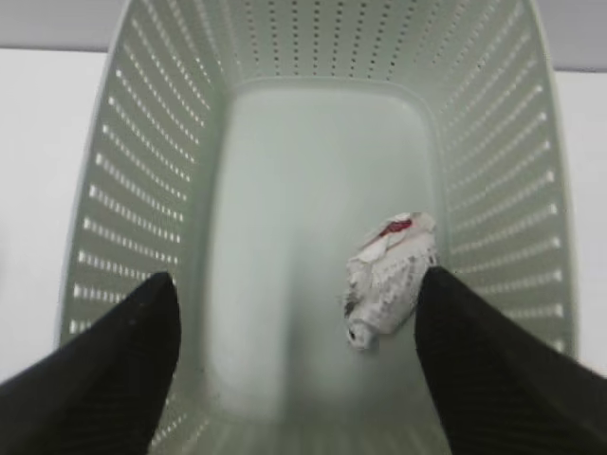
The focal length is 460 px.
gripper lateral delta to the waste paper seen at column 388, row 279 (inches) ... 1.7 right
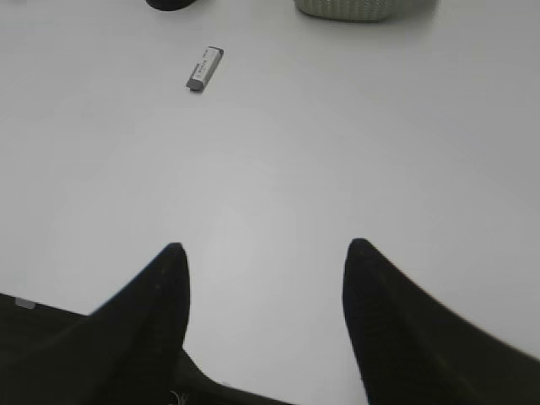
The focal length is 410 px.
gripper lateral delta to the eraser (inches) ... 2.4 left
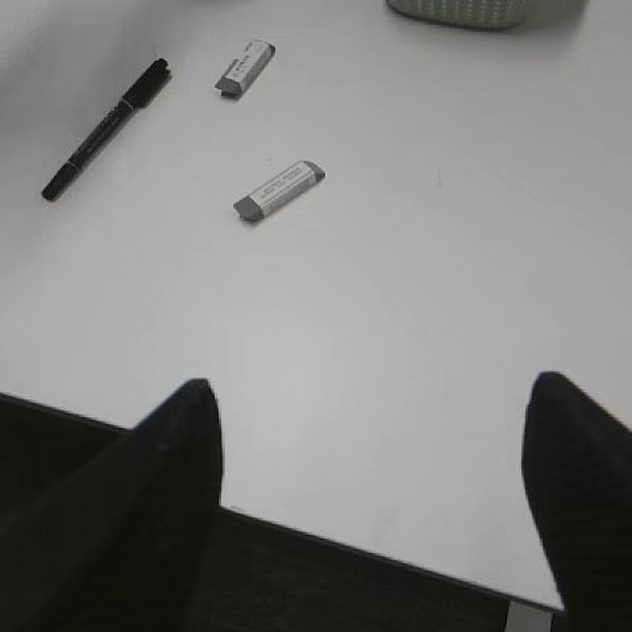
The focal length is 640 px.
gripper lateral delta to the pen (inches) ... 7.1 left
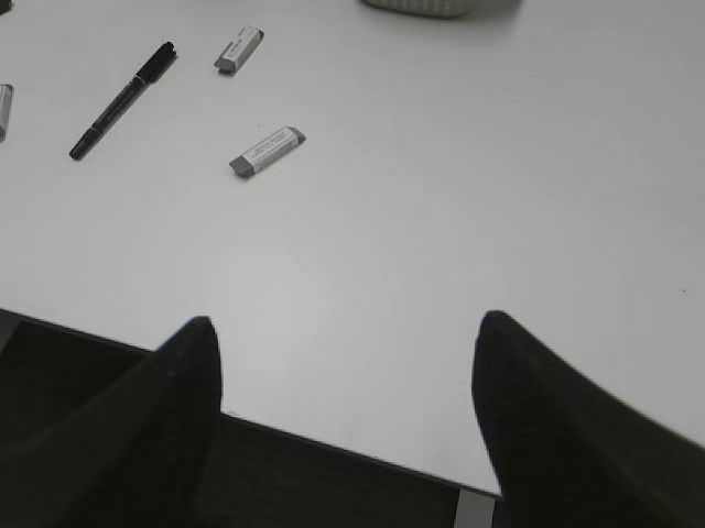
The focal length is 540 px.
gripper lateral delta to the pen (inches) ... 7.1 left
